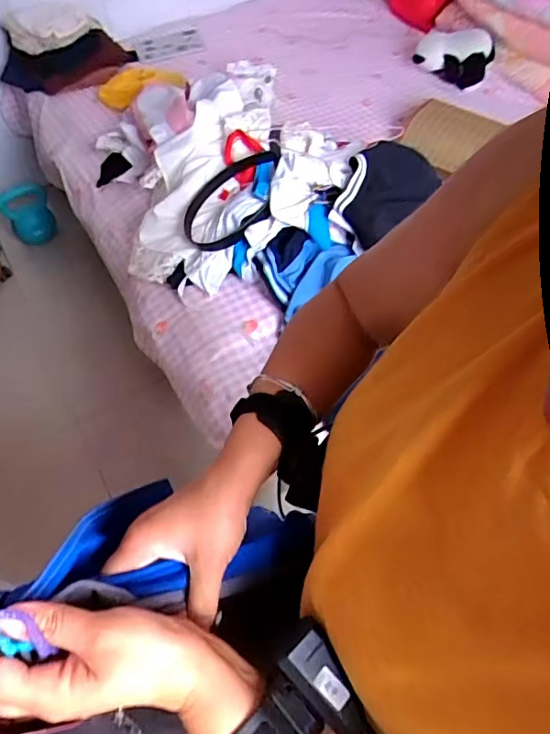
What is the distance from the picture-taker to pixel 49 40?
1.585 m

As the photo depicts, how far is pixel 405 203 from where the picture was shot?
1176mm

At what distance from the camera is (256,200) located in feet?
3.827

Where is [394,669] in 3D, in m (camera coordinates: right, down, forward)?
(0.061, 0.155, 0.268)

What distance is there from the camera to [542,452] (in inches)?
8.70

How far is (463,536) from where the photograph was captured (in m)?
0.243

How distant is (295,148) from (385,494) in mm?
1083

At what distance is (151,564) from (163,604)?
28 millimetres

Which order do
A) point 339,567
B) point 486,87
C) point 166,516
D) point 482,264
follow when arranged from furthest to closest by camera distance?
point 486,87 > point 166,516 > point 339,567 > point 482,264

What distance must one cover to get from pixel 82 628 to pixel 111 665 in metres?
0.025

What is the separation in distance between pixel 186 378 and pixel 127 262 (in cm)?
38.5

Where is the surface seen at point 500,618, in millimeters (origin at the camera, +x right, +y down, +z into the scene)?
(94, 105, 217)

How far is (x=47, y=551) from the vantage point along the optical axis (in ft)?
5.297

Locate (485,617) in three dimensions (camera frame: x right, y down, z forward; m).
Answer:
(0.090, 0.107, 0.223)

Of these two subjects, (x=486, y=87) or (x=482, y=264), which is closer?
(x=482, y=264)

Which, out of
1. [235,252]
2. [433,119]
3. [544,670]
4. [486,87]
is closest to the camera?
[544,670]

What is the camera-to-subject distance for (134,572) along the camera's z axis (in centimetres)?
35.5

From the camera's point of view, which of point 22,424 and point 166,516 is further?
point 22,424

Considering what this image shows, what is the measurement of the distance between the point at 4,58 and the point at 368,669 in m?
2.099

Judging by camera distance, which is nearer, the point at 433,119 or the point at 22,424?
the point at 433,119

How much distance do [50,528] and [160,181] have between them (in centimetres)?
112.3

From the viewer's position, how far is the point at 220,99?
1228 millimetres

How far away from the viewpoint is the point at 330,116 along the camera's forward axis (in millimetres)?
1494
